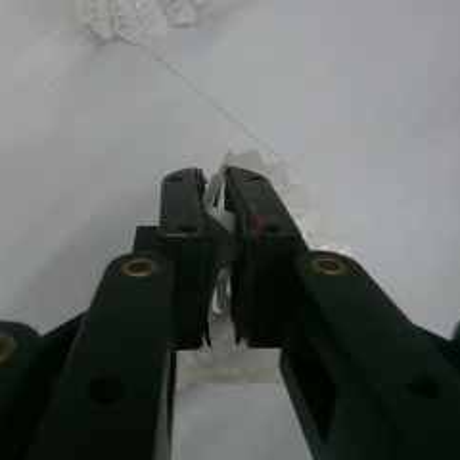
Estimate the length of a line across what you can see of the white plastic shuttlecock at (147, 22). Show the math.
True span ≈ 4.4 cm
Endpoints: (83, 22), (192, 22)
Span in pixels = 192 − 83 = 109 px
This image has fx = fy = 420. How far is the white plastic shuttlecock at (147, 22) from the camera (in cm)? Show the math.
Distance = focal length × true span / span in pixels = 420 × 4.4 / 109 = 17.0 cm
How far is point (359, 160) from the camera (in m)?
0.163
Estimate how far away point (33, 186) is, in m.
0.150
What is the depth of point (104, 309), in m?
0.068
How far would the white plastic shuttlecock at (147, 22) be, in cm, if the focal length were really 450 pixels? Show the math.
Distance = focal length × true span / span in pixels = 450 × 4.4 / 109 = 18.2 cm
